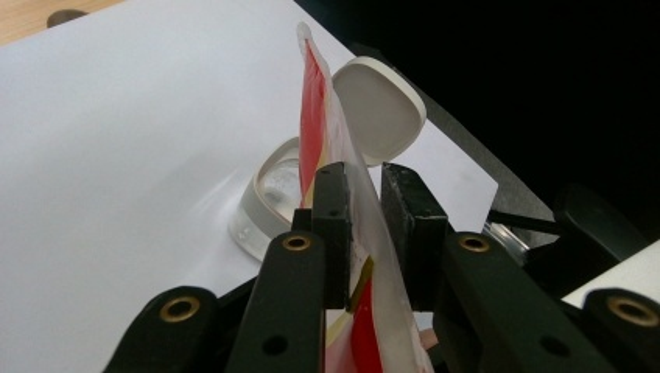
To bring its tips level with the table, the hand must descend 22 cm.
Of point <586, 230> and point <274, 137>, point <274, 137> is lower.
